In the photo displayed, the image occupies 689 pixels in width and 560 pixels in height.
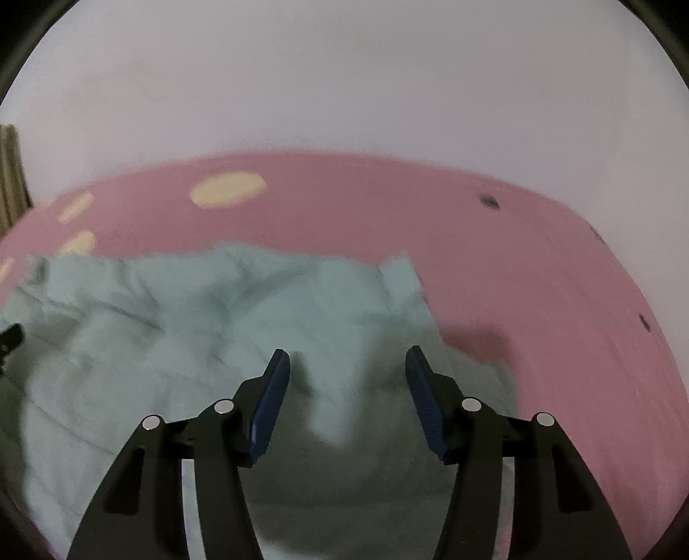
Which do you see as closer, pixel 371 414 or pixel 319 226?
pixel 371 414

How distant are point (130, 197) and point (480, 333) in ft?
1.557

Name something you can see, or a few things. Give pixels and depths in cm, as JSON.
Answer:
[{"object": "bedsheet", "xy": [538, 279], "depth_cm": 21.1}, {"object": "garment", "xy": [193, 309], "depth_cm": 15.3}]

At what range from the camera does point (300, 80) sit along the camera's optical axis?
1.017 feet

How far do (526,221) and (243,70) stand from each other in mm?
482

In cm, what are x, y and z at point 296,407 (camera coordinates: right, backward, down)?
(-2.4, -12.3, 5.9)

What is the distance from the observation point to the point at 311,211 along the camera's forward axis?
0.257 metres

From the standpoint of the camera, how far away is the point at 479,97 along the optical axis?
0.304m

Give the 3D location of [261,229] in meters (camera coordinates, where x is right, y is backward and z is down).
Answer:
(-0.075, -0.232, -0.055)

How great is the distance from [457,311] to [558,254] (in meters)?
0.209

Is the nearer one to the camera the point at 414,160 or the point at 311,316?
the point at 311,316

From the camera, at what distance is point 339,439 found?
11.3 centimetres

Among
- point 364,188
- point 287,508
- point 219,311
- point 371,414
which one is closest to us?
point 287,508

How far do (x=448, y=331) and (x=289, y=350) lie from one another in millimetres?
102

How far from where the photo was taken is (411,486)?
3.82 inches

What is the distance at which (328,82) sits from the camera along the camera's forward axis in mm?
313

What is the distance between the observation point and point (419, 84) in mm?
306

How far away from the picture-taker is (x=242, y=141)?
0.384m
